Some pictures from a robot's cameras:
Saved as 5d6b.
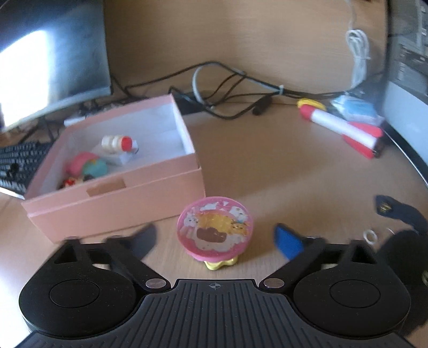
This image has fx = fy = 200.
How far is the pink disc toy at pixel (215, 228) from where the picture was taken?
5.5 inches
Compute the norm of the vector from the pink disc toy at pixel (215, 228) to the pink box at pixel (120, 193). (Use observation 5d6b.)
3.6 inches
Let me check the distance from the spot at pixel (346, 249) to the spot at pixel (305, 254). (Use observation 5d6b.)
0.9 inches
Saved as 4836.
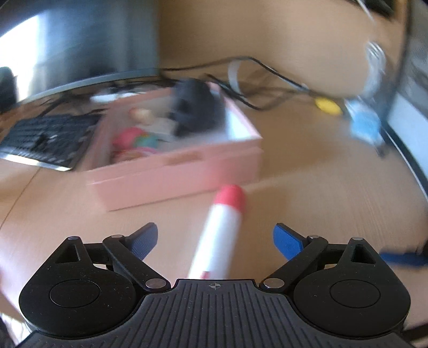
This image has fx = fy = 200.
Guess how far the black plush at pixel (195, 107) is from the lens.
11.0 inches
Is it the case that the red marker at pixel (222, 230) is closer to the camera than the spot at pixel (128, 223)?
yep
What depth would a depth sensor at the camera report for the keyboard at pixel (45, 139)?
11.6 inches
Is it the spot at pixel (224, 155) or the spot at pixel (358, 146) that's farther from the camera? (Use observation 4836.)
the spot at pixel (358, 146)
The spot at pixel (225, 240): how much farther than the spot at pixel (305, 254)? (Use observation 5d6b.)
2.2 inches
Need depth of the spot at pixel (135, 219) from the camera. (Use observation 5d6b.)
7.5 inches
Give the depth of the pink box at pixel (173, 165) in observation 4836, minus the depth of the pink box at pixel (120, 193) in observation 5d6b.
1.5 inches
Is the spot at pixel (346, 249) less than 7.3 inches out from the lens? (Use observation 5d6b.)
yep
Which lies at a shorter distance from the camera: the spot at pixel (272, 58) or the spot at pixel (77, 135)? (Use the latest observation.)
the spot at pixel (77, 135)
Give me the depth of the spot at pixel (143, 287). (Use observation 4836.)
2.3 inches
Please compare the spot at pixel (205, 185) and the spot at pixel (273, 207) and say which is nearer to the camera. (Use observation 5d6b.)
the spot at pixel (273, 207)
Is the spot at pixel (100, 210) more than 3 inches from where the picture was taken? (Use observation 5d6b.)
yep
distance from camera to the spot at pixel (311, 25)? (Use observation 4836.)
12.2 inches
